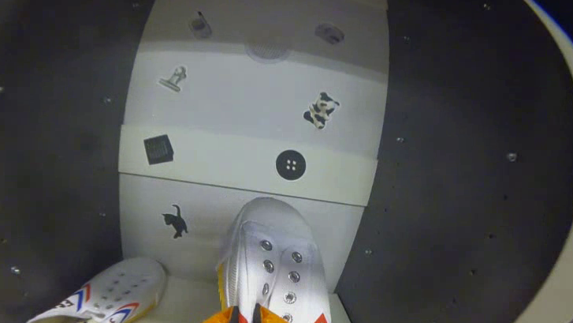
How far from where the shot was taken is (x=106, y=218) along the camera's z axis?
28.2 cm

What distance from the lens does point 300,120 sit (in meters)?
0.341

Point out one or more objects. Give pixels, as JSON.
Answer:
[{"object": "shoe cabinet", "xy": [0, 170]}]

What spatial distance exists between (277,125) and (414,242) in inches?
9.03

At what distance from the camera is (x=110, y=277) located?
0.237 meters

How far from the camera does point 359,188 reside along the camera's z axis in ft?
1.168

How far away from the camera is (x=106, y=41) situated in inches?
8.82

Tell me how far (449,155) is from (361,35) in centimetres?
24.9

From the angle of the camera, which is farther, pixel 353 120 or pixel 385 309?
pixel 353 120

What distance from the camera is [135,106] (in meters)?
0.311

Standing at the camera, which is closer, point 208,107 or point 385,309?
point 385,309

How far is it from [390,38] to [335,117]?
18.4 centimetres

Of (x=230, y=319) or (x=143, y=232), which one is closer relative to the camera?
(x=230, y=319)

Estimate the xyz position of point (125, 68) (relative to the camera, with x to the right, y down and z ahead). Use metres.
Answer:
(-0.210, -0.160, 0.286)

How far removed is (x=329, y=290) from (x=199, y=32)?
49.4 cm

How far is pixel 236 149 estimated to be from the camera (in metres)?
0.334

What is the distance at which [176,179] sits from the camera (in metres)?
0.328

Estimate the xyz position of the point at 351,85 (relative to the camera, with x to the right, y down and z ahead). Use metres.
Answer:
(0.092, -0.124, 0.344)
